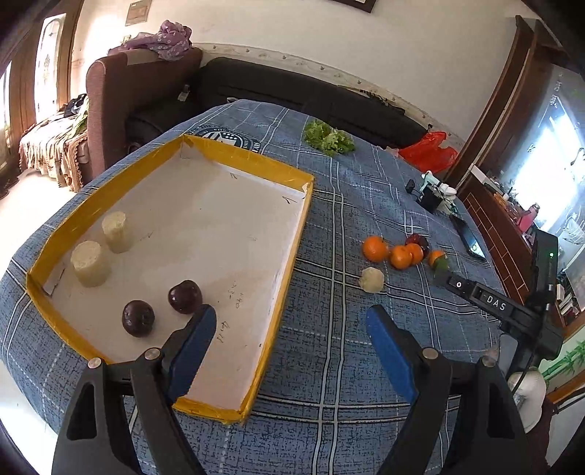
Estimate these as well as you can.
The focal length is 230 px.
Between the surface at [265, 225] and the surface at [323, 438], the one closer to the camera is the surface at [323, 438].
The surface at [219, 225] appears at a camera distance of 25.5cm.
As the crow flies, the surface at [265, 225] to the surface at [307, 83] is 144.1cm.
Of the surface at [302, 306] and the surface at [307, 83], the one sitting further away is the surface at [307, 83].
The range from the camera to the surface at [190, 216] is 24.9cm.
